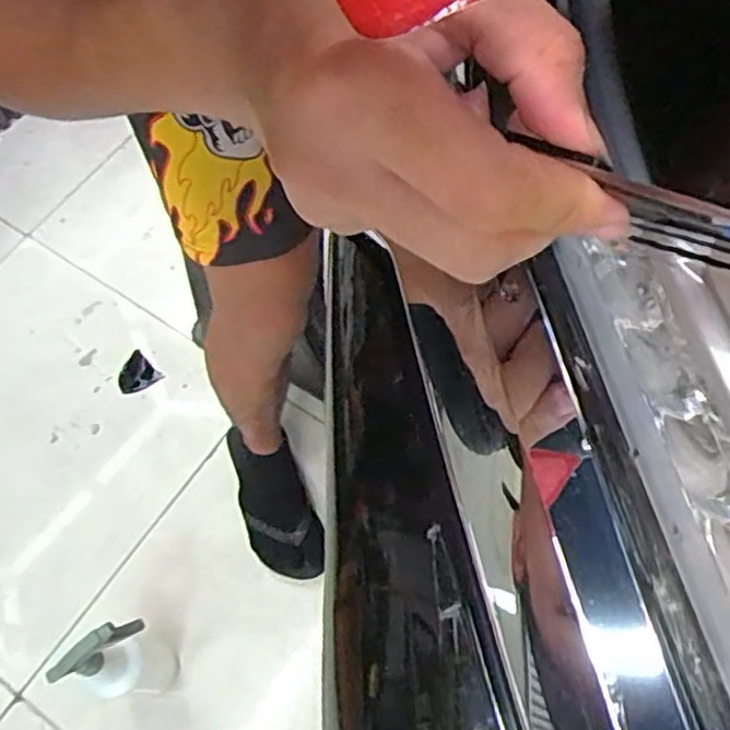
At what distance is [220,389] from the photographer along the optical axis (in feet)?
3.046

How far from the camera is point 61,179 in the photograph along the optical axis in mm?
1460

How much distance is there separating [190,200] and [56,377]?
775mm

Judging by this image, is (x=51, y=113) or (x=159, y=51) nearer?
(x=159, y=51)

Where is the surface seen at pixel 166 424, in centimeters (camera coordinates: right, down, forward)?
(-34.8, 10.4, 125.5)

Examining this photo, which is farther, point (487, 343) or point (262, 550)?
point (262, 550)

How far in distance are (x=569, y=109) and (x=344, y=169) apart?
6.3 cm

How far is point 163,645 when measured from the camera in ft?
3.361

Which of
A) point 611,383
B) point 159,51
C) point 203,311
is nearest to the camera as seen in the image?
point 611,383

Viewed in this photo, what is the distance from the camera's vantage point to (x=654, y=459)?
0.196 meters

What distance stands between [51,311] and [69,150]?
1.234ft

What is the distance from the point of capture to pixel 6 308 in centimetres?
134.9

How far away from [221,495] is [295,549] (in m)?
0.181

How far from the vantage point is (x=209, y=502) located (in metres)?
1.178

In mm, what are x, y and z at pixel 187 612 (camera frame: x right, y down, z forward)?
(-270, 377, 1089)

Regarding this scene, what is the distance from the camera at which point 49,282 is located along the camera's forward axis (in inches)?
52.85

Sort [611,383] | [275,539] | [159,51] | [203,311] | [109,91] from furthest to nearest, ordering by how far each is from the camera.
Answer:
[203,311]
[275,539]
[109,91]
[159,51]
[611,383]

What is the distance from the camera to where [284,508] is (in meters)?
1.105

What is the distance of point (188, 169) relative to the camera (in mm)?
577

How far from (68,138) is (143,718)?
1.123 m

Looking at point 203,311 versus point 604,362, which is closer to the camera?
point 604,362

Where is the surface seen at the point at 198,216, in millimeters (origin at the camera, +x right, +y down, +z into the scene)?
(-144, -128, 618)

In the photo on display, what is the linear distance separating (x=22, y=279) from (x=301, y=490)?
73.0 centimetres
